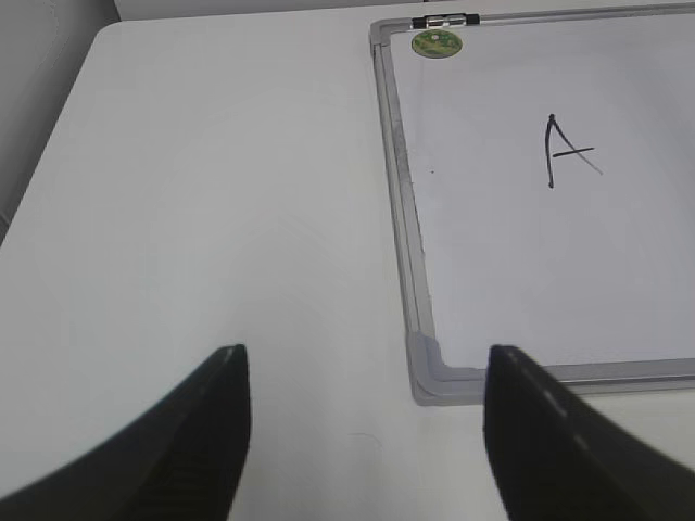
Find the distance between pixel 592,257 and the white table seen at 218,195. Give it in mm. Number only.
306
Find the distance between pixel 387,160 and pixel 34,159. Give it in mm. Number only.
369
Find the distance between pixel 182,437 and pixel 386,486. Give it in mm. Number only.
261
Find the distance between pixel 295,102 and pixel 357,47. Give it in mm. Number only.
113
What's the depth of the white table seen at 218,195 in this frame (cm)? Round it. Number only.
46
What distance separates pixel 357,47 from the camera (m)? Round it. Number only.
0.60
